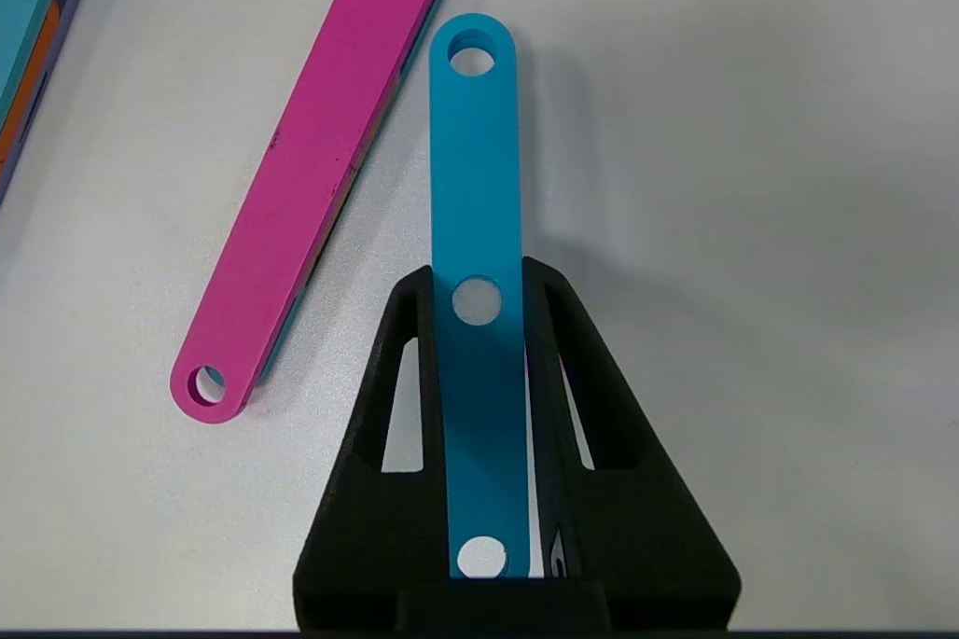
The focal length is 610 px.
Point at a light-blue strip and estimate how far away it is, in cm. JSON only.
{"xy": [475, 172], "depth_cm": 12.7}
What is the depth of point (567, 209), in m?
0.142
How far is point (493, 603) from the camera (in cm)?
6.4
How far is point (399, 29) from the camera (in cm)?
13.4
